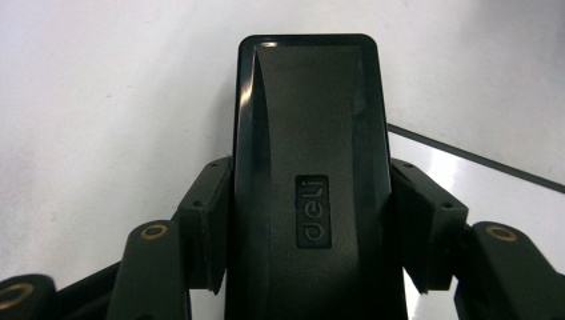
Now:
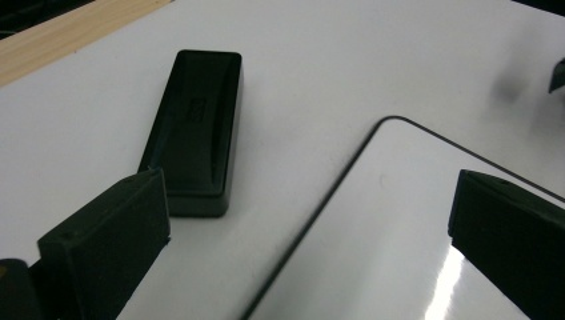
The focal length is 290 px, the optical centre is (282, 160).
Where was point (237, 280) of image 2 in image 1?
out of view
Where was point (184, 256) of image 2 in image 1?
out of view
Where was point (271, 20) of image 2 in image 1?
out of view
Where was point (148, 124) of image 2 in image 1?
out of view
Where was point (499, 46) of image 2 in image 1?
out of view
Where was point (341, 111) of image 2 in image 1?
[195, 106]
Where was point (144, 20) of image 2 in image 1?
out of view
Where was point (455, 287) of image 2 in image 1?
out of view
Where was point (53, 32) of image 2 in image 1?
out of view
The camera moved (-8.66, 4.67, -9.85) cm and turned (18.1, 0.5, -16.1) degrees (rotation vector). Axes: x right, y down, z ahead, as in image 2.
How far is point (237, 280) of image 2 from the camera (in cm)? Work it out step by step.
Match in image 1: out of view, so can't triangulate
Estimated depth ≈ 15.7 cm
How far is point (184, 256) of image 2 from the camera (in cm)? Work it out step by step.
Match in image 1: out of view, so can't triangulate
Estimated depth ≈ 16.2 cm
